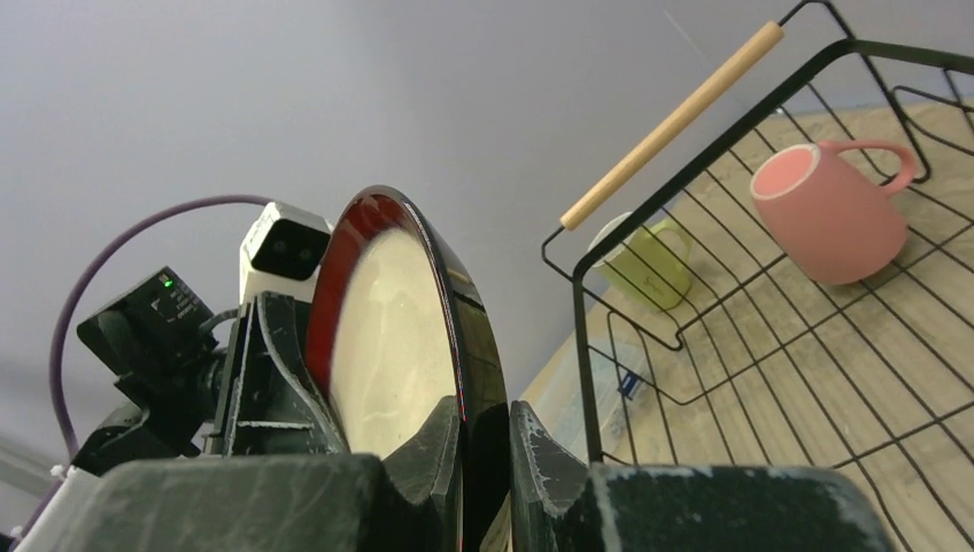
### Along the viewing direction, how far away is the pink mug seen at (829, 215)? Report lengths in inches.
15 in

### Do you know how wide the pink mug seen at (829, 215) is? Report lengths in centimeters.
10 cm

